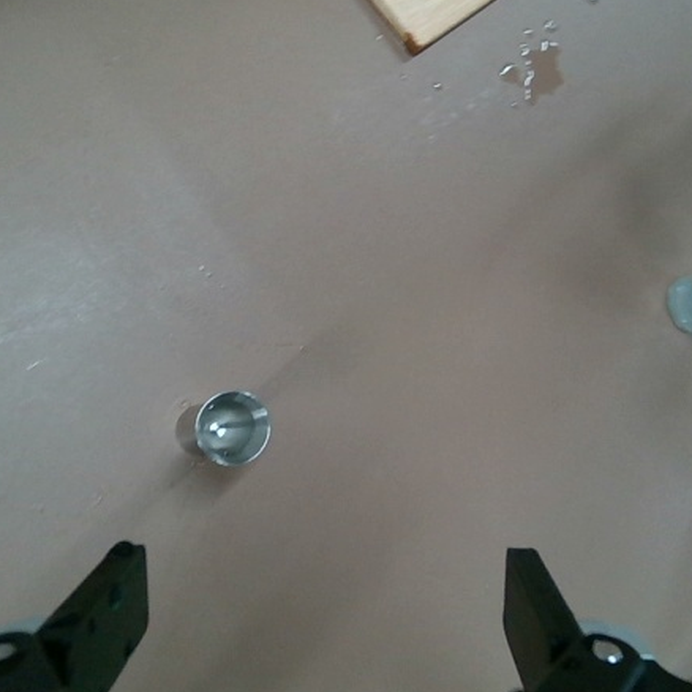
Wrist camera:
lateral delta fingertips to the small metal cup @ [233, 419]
8.0 cm to the left
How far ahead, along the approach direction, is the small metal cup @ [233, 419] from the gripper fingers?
24.4 cm
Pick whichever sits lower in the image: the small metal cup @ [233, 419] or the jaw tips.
the jaw tips
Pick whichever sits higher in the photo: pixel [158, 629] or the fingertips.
the fingertips
